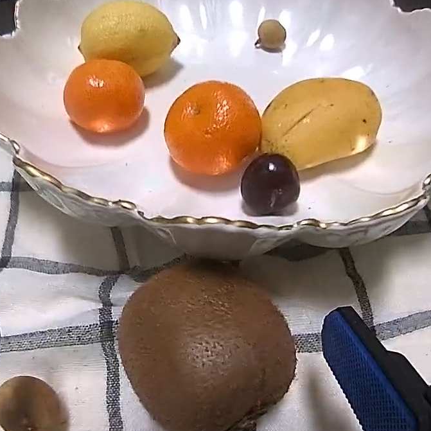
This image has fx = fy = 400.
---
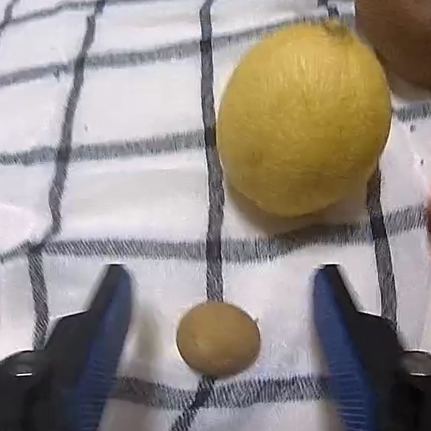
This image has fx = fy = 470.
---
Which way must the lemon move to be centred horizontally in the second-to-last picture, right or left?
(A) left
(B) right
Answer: (B)
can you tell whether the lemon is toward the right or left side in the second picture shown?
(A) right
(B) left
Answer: (A)
